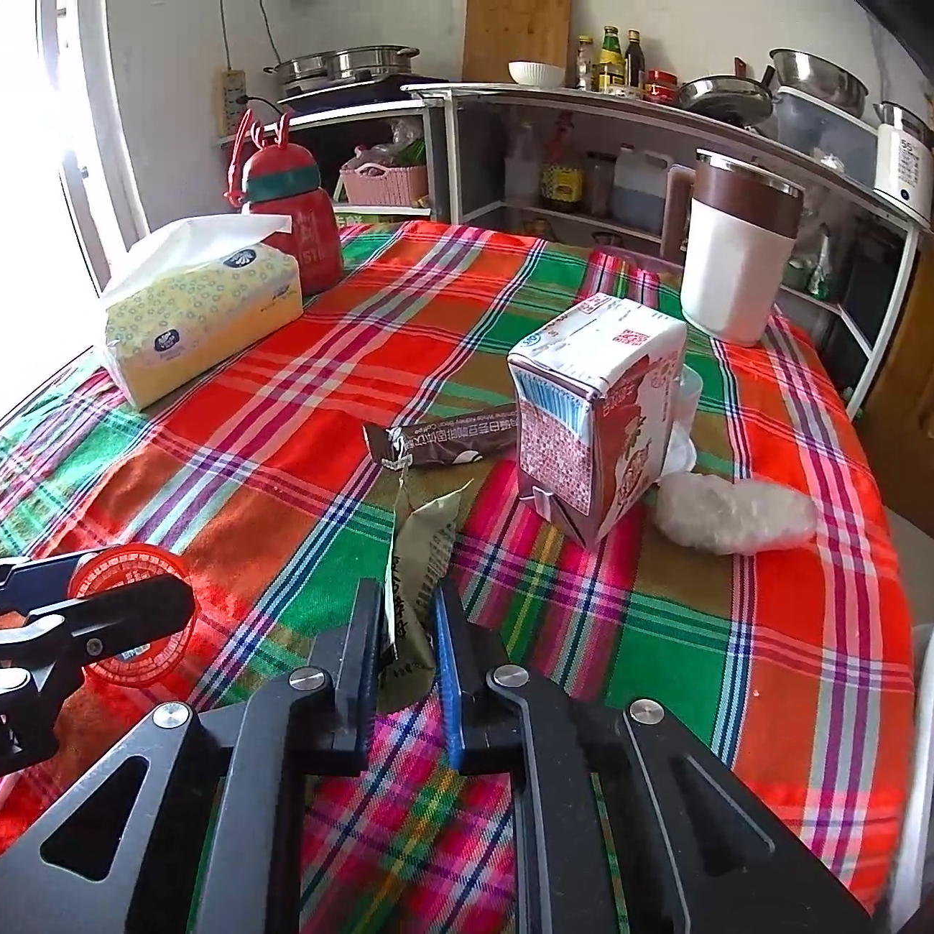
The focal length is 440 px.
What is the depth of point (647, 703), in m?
0.066
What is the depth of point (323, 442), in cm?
19.8
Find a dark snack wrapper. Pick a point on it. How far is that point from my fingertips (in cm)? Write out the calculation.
Where the fingertips would meet: pixel (405, 605), depth ≈ 12.9 cm
Dark snack wrapper: pixel (463, 439), depth ≈ 18.2 cm
Forward = object depth − fingertip depth = 18.2 − 12.9 = 5.3 cm
Right of the fingertips ≈ 2.4 cm
Down from the fingertips ≈ -5.5 cm
Total distance = √(forward² + right² + down²) = √(5.3² + 2.4² + (-5.5)²) = 8.0 cm
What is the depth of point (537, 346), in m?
0.115
